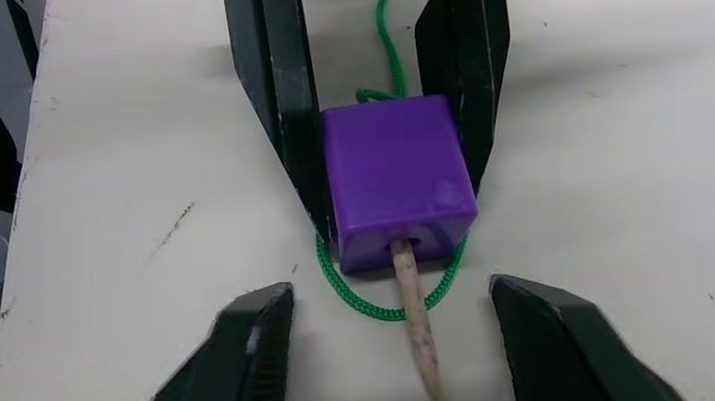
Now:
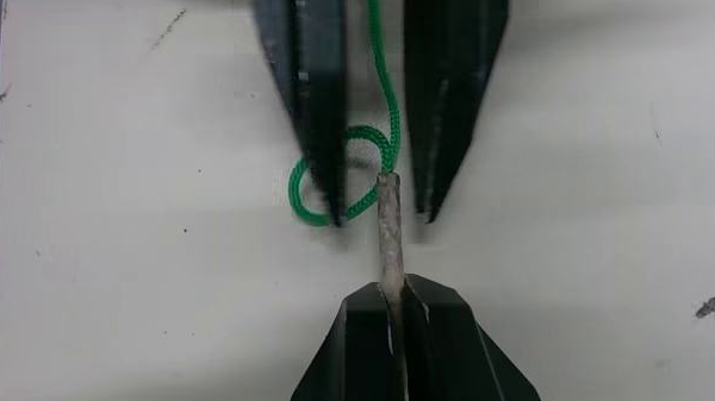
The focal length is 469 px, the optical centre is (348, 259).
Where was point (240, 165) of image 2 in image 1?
hidden
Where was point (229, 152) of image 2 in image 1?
hidden
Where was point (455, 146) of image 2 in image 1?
moved
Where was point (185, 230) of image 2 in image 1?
out of view
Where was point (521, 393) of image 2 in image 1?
on the gripper
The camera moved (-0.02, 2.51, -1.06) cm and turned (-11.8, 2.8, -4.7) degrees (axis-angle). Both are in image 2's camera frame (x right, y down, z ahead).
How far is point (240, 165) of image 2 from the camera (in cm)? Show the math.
Match in image 1: hidden, so can't triangulate
Depth ≈ 11.5 cm
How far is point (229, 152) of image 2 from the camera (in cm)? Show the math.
Match in image 1: hidden, so can't triangulate
Depth ≈ 11.5 cm
